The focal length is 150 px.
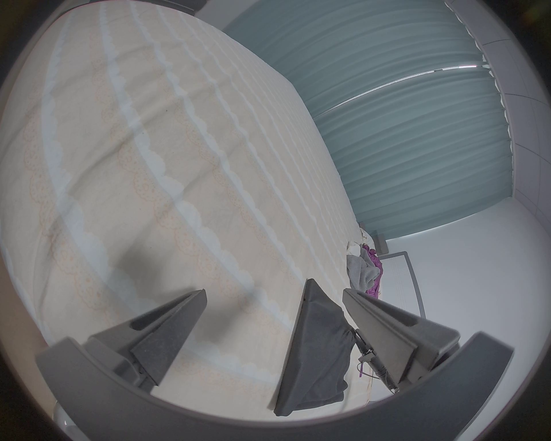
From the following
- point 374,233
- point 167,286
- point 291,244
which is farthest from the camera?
point 374,233

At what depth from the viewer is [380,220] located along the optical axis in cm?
159.4

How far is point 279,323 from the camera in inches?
6.66

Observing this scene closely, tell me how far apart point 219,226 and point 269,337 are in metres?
0.143

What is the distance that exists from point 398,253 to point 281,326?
1.816 metres

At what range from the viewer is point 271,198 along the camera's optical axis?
229 millimetres

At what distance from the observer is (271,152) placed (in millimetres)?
271

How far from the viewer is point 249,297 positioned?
14.7cm

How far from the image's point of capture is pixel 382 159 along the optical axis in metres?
1.243

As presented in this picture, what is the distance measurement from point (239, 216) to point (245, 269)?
0.060 metres

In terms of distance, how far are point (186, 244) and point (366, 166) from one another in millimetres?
1710

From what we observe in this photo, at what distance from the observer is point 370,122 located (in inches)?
43.58

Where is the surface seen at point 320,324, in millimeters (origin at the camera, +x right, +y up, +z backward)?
(82, -188, -231)

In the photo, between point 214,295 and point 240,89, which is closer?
point 214,295

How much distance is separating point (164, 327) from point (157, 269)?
0.054 metres

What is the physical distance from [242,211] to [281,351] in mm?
187

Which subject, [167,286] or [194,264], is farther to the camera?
[194,264]

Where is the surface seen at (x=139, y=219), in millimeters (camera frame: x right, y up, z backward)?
(-98, 1, -84)

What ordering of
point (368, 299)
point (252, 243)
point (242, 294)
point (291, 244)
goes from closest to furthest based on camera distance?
point (368, 299) → point (242, 294) → point (252, 243) → point (291, 244)

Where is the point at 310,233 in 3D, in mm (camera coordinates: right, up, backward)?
(76, -28, -315)

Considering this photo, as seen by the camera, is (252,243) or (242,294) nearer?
(242,294)

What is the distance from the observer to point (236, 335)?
0.119 meters

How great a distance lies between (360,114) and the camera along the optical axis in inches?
43.61
